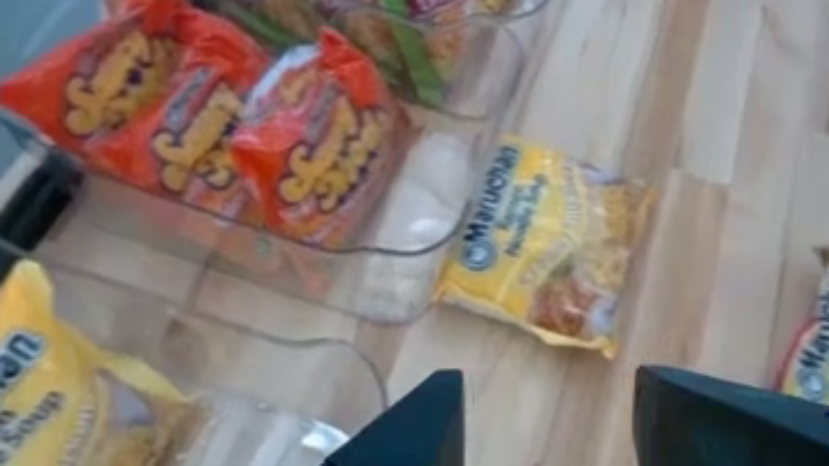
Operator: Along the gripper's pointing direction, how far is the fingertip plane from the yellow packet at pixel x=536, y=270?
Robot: 0.32 m
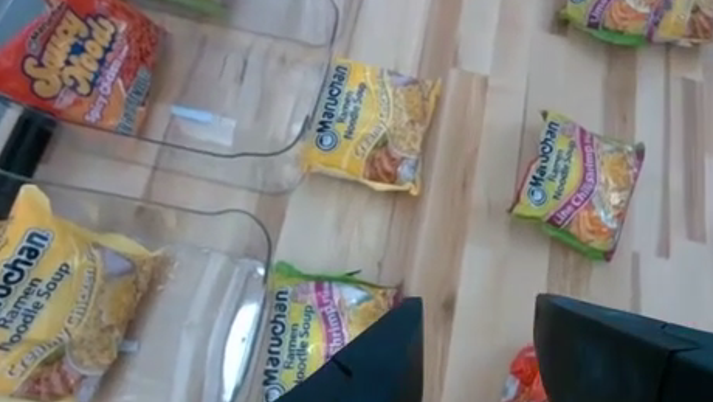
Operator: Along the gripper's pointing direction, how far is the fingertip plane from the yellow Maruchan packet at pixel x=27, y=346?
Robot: 0.20 m
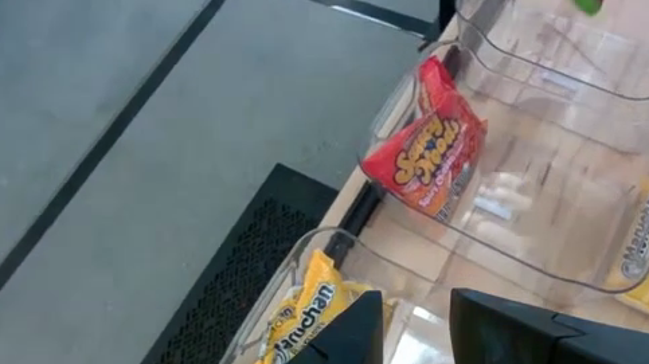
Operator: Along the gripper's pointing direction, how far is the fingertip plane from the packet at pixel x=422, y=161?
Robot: 0.32 m
